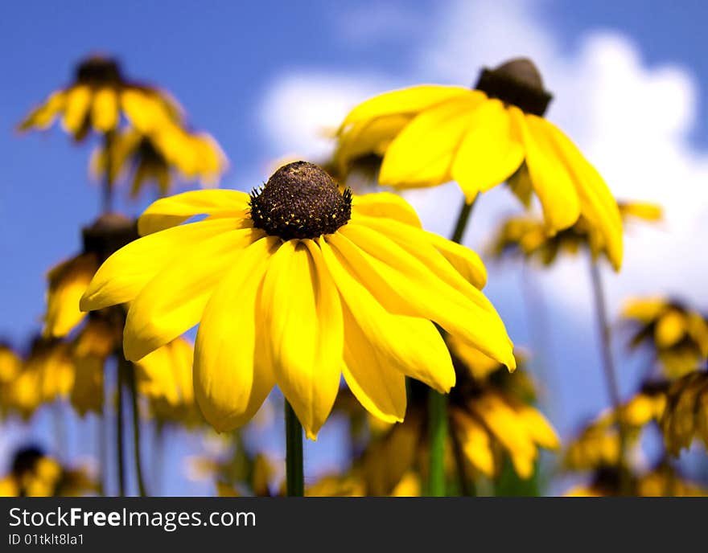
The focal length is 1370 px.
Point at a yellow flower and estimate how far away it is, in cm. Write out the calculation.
Pixel: (300, 296)
Opposite edges: (94, 277), (500, 319)
Span in the image = √((500 - 94)² + (319 - 277)²) = 408 px
Physical span ≈ 7.2 cm
Distance from the camera = focal length × physical span / span in the image = 1370 × 7.2 / 408 = 24.2 cm
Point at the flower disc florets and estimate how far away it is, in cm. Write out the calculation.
Pixel: (300, 202)
Opposite edges: (250, 204), (351, 201)
Span in the image = √((351 - 250)² + (204 - 201)²) = 101 px
Physical span ≈ 1.9 cm
Distance from the camera = focal length × physical span / span in the image = 1370 × 1.9 / 101 = 25.8 cm
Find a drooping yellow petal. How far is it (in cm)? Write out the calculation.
Pixel: (304, 330)
Opposite edges: (293, 240), (315, 436)
Span in the image = √((315 - 293)² + (436 - 240)²) = 197 px
Physical span ≈ 3.4 cm
Distance from the camera = focal length × physical span / span in the image = 1370 × 3.4 / 197 = 23.6 cm
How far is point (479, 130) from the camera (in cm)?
30.9
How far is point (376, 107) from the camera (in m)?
0.312
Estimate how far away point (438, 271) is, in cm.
24.8
